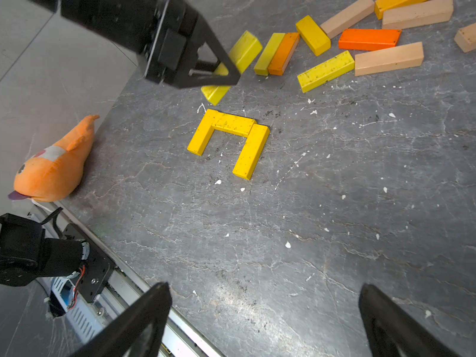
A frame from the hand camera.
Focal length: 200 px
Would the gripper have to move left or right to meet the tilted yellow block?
left

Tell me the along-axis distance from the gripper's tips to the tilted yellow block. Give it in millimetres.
212 mm

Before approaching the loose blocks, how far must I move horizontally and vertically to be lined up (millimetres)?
182 mm right and 104 mm up

